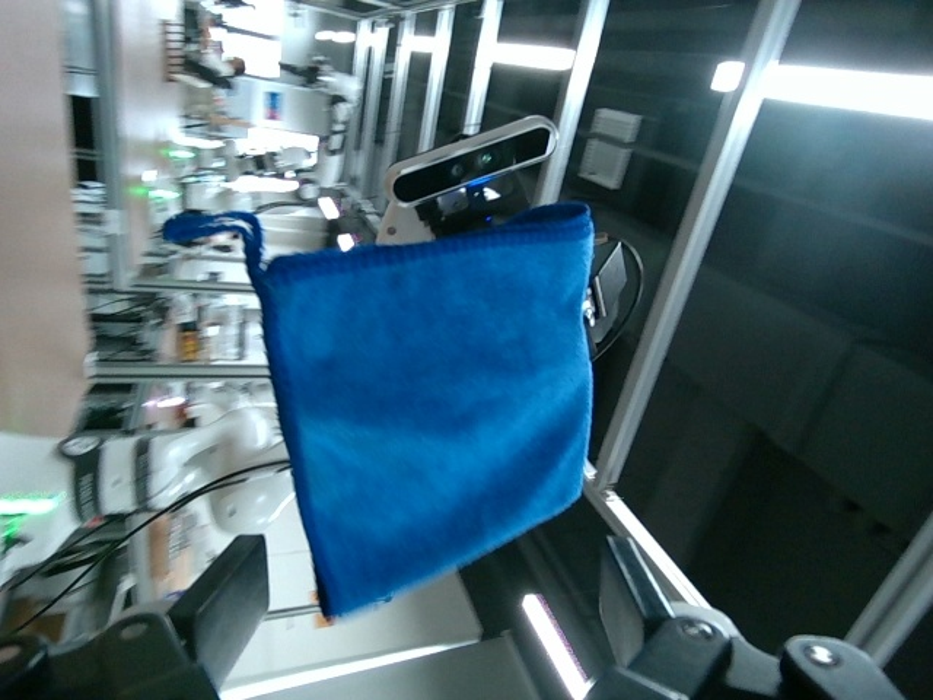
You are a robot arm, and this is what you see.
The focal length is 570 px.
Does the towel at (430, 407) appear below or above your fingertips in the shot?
above
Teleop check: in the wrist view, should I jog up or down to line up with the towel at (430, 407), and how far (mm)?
up 38mm
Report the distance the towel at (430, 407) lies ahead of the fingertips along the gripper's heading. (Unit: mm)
57mm
